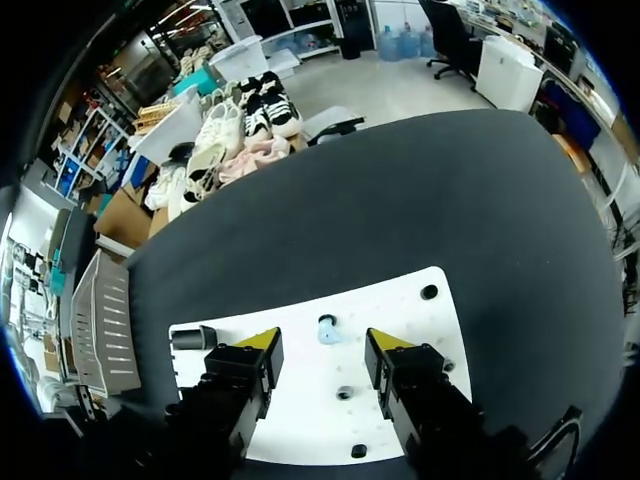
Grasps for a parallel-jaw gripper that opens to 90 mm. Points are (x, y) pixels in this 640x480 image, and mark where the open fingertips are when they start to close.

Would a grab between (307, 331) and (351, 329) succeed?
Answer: Yes

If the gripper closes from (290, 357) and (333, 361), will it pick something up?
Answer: No

